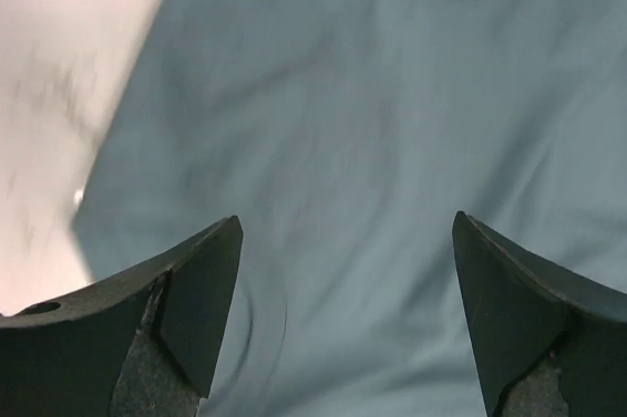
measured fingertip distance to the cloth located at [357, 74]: 17cm
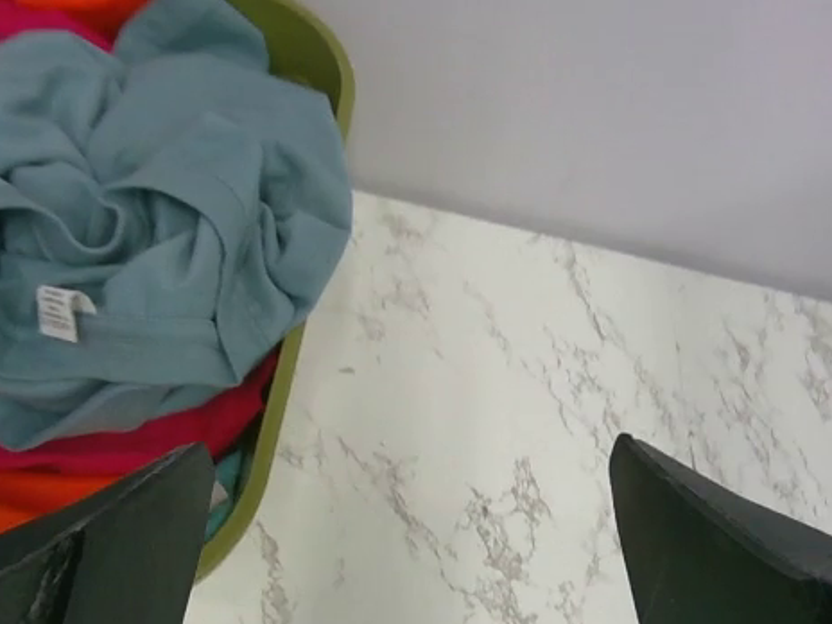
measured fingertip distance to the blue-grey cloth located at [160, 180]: 22cm
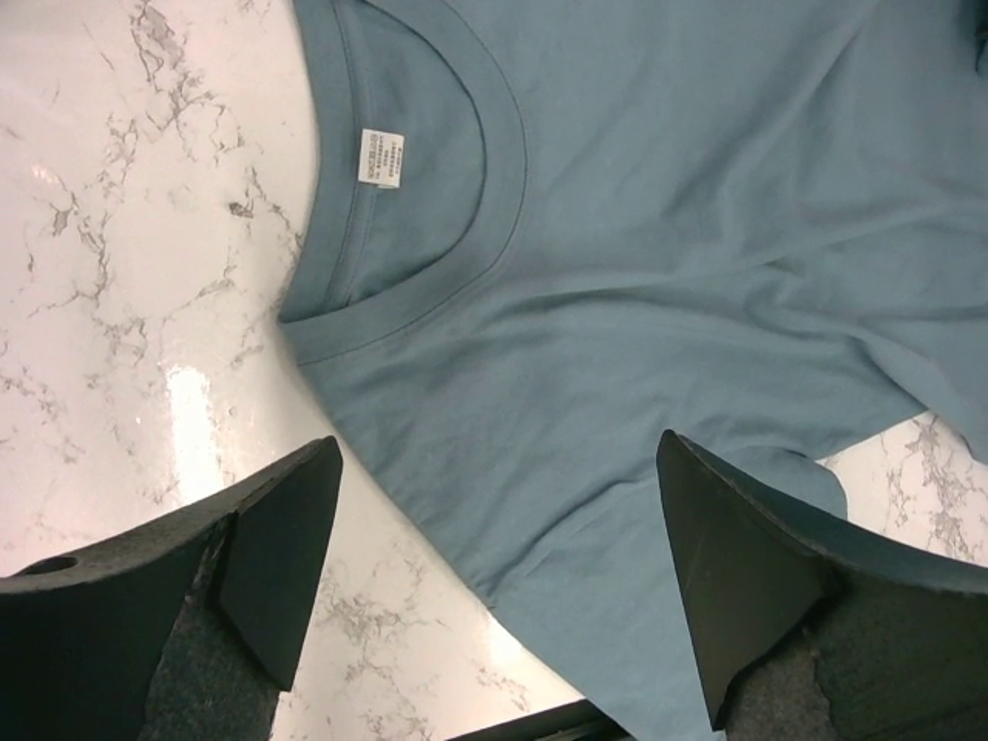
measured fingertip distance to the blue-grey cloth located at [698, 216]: 27cm
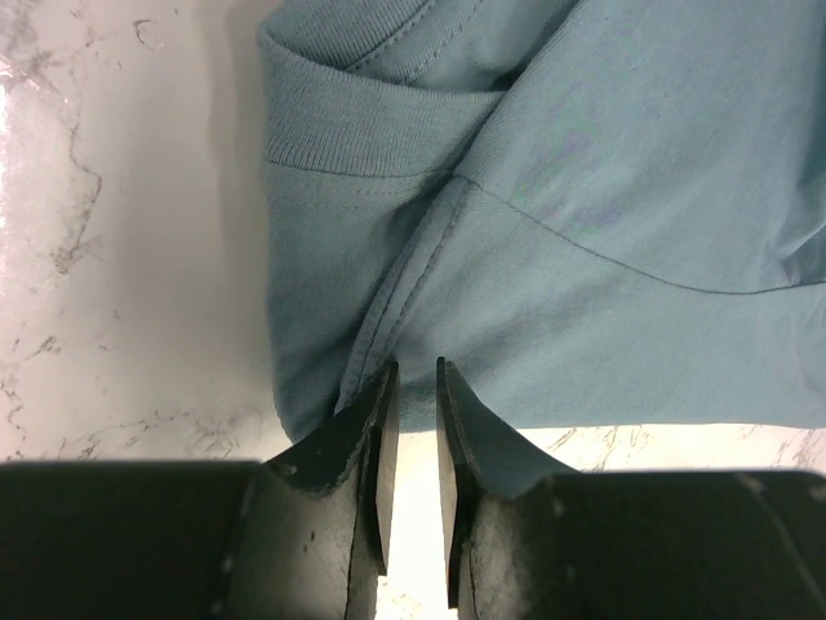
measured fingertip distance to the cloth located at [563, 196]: 8cm
